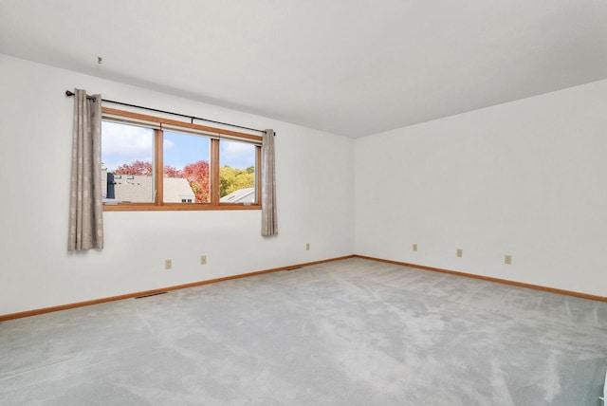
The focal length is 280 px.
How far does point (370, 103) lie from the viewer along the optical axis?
12.5 feet

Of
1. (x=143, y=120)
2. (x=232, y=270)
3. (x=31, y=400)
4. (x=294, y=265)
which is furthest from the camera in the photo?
(x=294, y=265)

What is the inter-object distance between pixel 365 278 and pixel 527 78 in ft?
9.81

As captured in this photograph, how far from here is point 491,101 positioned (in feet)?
12.1

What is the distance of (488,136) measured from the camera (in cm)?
394

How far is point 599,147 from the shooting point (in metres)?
3.12

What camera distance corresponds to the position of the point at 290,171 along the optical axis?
4.73 metres

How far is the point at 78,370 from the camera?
1.77 meters

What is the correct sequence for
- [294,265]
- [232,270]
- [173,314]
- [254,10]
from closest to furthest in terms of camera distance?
[254,10]
[173,314]
[232,270]
[294,265]

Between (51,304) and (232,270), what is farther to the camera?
(232,270)

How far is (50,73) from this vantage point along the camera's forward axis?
109 inches

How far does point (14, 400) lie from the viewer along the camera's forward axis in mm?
1489

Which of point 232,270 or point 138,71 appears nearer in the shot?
point 138,71

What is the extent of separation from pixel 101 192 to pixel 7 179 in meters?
0.70

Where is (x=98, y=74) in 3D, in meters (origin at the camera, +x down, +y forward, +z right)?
(-1.32, 2.93, -2.11)

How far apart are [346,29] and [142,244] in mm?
3025

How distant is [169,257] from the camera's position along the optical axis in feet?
11.4

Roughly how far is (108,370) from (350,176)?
4756 mm

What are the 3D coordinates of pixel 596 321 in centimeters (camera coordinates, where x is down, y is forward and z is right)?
(104, 252, 259)

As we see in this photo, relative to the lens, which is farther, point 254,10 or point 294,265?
point 294,265

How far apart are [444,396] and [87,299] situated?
10.8 ft

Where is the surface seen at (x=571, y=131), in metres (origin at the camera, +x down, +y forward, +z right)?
(-0.83, 3.29, 3.09)

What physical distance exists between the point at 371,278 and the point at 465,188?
1926 millimetres
